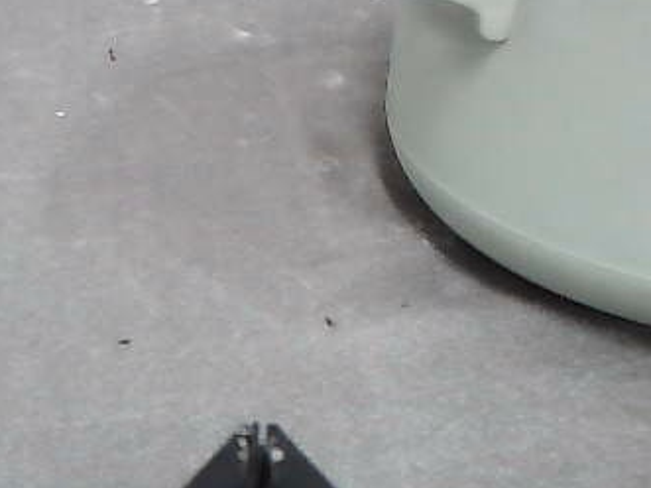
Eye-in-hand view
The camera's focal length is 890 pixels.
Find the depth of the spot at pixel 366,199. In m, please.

0.38 metres

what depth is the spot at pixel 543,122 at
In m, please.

0.28 metres

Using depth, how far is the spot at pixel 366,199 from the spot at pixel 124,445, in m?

0.16 metres

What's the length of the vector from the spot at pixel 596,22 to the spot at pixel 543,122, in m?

0.04 metres

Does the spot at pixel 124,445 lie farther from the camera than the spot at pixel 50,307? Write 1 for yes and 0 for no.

0

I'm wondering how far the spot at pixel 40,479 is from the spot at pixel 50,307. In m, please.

0.08 metres

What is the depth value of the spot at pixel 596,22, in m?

0.25 metres

